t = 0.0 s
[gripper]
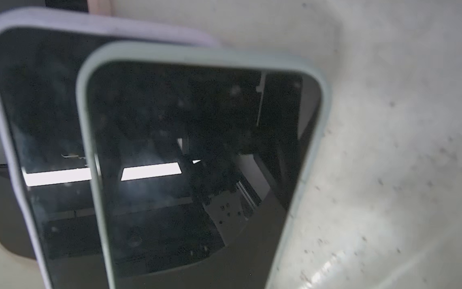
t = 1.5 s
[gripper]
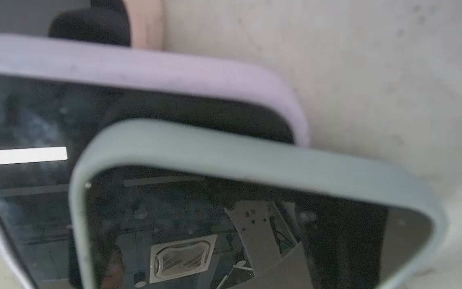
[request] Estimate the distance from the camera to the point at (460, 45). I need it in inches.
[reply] Around 1.9 inches.
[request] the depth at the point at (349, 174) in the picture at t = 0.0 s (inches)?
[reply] Around 4.2 inches.
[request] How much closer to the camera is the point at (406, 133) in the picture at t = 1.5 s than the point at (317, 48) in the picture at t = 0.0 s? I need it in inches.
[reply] 1.2 inches.
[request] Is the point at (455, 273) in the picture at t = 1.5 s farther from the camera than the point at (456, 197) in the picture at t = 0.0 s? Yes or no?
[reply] No.
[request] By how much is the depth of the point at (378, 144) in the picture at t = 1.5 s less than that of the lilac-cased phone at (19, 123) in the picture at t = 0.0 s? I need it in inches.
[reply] 1.0 inches.
